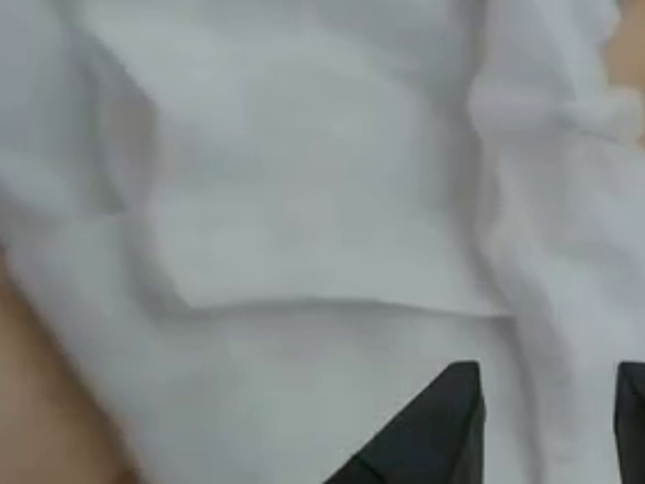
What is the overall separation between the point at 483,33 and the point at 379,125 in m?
0.067

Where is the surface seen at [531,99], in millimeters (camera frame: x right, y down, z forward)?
(71, -49, 245)

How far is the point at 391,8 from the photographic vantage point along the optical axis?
0.228m

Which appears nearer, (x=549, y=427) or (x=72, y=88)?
(x=72, y=88)

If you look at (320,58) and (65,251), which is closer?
(65,251)

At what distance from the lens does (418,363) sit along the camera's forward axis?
200 millimetres

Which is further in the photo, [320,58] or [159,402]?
[320,58]

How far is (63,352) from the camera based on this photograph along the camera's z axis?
14.8cm

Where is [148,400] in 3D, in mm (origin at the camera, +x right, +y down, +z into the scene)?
(-32, 31, 153)

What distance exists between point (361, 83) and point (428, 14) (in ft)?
0.143

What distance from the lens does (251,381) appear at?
167 mm

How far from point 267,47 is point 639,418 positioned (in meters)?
0.141

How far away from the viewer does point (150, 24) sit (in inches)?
6.89

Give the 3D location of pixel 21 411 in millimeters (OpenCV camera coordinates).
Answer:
(-50, 29, 141)

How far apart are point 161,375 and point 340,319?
0.158ft

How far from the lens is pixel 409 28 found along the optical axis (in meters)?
0.231

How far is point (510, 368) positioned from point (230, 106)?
0.113 meters

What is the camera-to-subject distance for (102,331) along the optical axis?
151 mm

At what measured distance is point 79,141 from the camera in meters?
0.159

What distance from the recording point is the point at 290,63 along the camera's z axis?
0.198m
